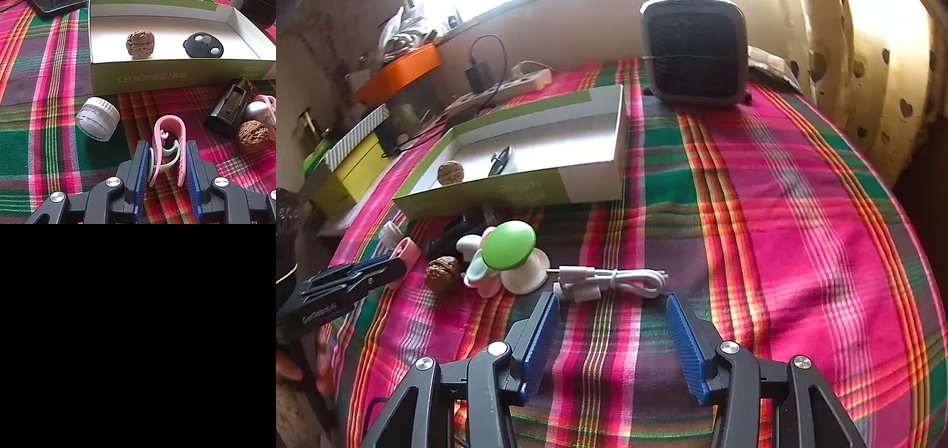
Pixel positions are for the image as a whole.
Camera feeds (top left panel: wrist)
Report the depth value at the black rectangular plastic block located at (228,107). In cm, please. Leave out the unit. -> 14
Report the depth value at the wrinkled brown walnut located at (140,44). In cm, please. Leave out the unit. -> 17
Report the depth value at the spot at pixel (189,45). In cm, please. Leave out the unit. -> 20
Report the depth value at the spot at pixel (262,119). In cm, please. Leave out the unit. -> 14
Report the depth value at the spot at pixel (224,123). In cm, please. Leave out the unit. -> 13
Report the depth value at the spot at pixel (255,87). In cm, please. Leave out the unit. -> 19
